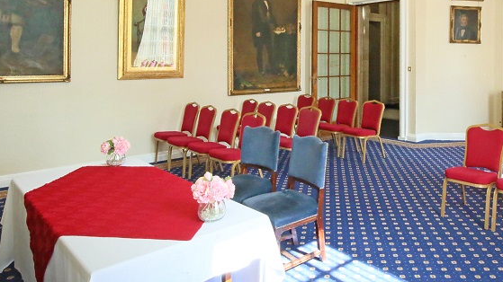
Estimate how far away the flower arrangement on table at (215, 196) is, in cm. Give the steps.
Opposite edges: (209, 172), (209, 222)
Actual size ≈ 27.4 cm
Size in pixels = 222 - 172 = 50 px
Focal length ≈ 470 px
Depth = focal length · actual size / size in pixels = 470 · 27.4 / 50 = 257.6 cm
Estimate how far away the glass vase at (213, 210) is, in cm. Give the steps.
Opposite edges: (197, 211), (226, 211)
Actual size ≈ 15.7 cm
Size in pixels = 226 - 197 = 29 px
Depth = focal length · actual size / size in pixels = 470 · 15.7 / 29 = 254.4 cm
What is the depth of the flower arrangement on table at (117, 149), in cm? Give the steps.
Opposite edges: (115, 136), (115, 166)
Actual size ≈ 24.0 cm
Size in pixels = 166 - 136 = 30 px
Depth = focal length · actual size / size in pixels = 470 · 24.0 / 30 = 376.0 cm
